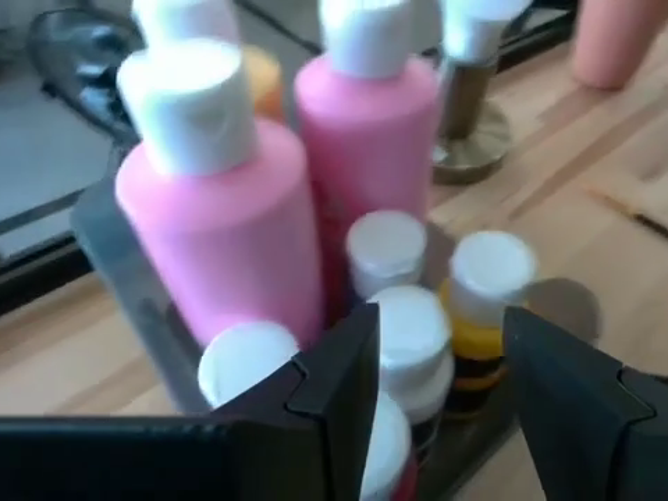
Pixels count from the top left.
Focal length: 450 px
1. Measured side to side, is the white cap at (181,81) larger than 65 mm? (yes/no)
no
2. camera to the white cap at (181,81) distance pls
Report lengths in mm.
approximately 97 mm
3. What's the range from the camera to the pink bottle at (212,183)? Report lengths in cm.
approximately 11 cm
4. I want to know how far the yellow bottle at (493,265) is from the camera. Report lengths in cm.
approximately 15 cm
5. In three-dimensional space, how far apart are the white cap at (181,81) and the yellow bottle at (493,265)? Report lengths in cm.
approximately 10 cm
